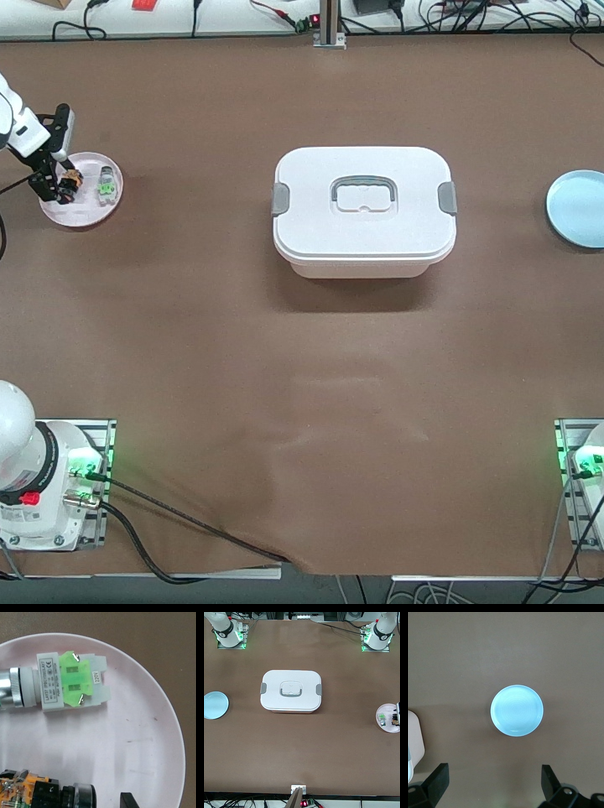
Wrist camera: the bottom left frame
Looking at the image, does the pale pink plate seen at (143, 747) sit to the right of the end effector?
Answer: Yes.
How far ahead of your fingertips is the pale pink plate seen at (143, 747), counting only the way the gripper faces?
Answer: 1.7 centimetres.
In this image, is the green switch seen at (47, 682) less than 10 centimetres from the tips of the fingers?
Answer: Yes.
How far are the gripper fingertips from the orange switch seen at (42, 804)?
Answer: 2.6 centimetres.
